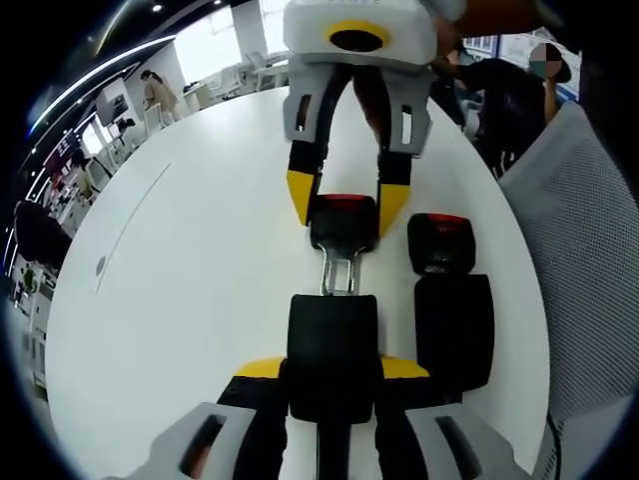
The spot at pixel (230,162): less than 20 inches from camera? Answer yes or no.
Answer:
Yes
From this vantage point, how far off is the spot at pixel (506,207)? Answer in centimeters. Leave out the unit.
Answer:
18.8
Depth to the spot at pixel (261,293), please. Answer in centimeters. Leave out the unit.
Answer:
15.8
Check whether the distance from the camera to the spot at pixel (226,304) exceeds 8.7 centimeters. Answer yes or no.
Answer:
Yes
